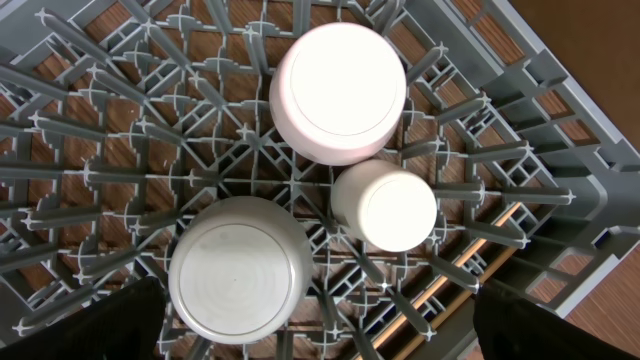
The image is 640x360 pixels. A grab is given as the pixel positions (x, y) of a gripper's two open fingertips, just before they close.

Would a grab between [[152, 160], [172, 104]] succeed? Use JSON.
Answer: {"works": true}

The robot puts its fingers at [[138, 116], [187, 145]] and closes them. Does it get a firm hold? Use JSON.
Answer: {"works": true}

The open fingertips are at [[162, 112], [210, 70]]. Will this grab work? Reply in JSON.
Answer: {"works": false, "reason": "misses"}

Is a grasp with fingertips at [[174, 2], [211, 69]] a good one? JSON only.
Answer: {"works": false, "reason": "misses"}

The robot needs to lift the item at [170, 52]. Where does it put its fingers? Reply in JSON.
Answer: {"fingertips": [[158, 62], [182, 35]]}

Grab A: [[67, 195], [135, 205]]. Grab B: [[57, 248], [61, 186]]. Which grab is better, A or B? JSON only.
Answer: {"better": "B", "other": "finger_hits_object"}

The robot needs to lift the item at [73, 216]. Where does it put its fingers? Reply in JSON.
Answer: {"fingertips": [[61, 199], [62, 236]]}

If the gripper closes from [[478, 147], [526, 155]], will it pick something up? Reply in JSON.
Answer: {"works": true}

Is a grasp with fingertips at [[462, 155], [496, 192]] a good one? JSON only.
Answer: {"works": false, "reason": "misses"}

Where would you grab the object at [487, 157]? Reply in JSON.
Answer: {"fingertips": [[497, 178], [505, 126]]}

